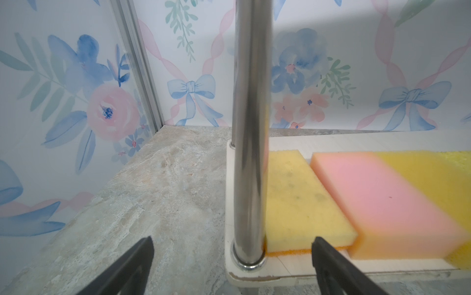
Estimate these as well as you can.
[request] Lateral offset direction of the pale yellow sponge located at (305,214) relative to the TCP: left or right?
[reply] right
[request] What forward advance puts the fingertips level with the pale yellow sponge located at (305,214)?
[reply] ~0.039 meters
